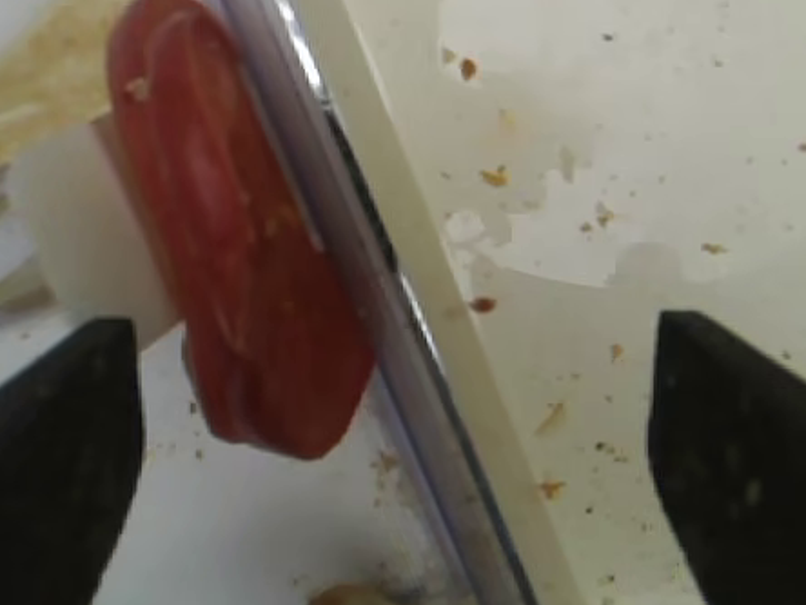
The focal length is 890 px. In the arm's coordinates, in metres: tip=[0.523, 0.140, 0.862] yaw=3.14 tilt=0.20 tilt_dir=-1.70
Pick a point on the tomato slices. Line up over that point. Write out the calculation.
Tomato slices: pixel (240, 255)
Going straight down, the gripper lands at: (383, 244)
Error right in the picture ≈ -0.025 m
Error up in the picture ≈ 0.009 m
Picture right, in the arm's axes = (cos(yaw), sin(yaw)) = (cos(3.14), sin(3.14)) = (-1.000, 0.002)
Picture up, in the arm's axes = (-sin(yaw), cos(yaw)) = (-0.002, -1.000)
Move = error right · picture right + error up · picture up = -0.025 · (-1.000, 0.002) + 0.009 · (-0.002, -1.000) = (0.025, -0.009) m
Goal = tip + move = (0.523, 0.140) + (0.025, -0.009) = (0.548, 0.131) m
Distance to move = √(0.025² + (-0.009)²) = 0.027 m
Lined up before the move (within 0.02 m)? 0.027 ≥ 0.02, so no
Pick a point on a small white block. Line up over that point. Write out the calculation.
Small white block: pixel (86, 231)
Going straight down, the gripper lands at: (383, 244)
Error right in the picture ≈ -0.050 m
Error up in the picture ≈ 0.013 m
Picture right, in the arm's axes = (cos(yaw), sin(yaw)) = (cos(3.14), sin(3.14)) = (-1.000, 0.002)
Picture up, in the arm's axes = (-sin(yaw), cos(yaw)) = (-0.002, -1.000)
Move = error right · picture right + error up · picture up = -0.050 · (-1.000, 0.002) + 0.013 · (-0.002, -1.000) = (0.050, -0.013) m
Goal = tip + move = (0.523, 0.140) + (0.050, -0.013) = (0.573, 0.127) m
Distance to move = √(0.050² + (-0.013)²) = 0.052 m
Lined up before the move (within 0.02 m)? 0.052 ≥ 0.02, so no
